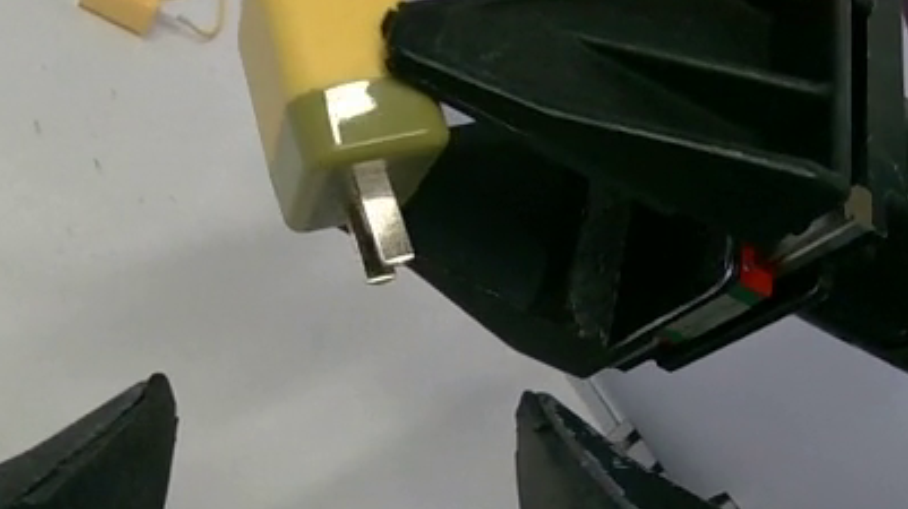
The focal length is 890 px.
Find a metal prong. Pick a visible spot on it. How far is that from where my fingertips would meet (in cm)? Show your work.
Where the fingertips would meet: pixel (344, 407), depth ≈ 14.9 cm
Metal prong: pixel (374, 218), depth ≈ 15.7 cm
Forward = object depth - fingertip depth = 15.7 - 14.9 = 0.8 cm
Right of the fingertips ≈ 0.5 cm
Down from the fingertips ≈ -3.3 cm
Straight-line distance = sqrt(forward^2 + right^2 + down^2) = sqrt(0.8^2 + 0.5^2 + (-3.3)^2) = 3.4 cm
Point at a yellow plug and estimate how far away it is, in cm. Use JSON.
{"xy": [354, 139], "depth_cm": 14.8}
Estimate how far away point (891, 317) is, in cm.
20.3
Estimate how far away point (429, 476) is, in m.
0.51
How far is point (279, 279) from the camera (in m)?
0.52
